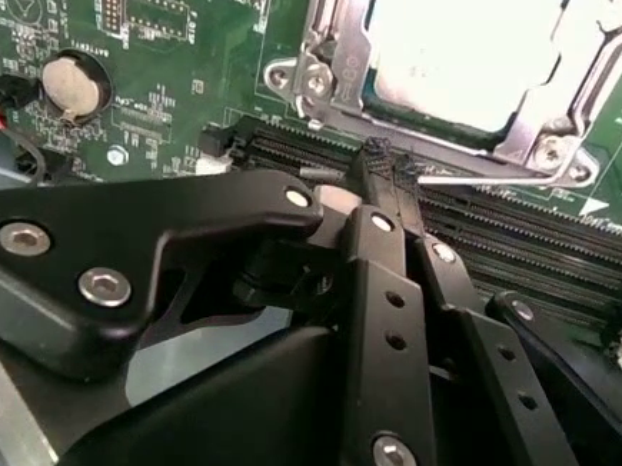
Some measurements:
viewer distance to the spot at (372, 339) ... 7.9 centimetres
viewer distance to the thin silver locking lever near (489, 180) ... 17.2 centimetres
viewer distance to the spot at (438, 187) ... 17.6 centimetres
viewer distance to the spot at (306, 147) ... 17.8 centimetres
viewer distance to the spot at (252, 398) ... 7.2 centimetres
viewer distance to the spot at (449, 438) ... 7.9 centimetres
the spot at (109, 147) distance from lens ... 20.2 centimetres
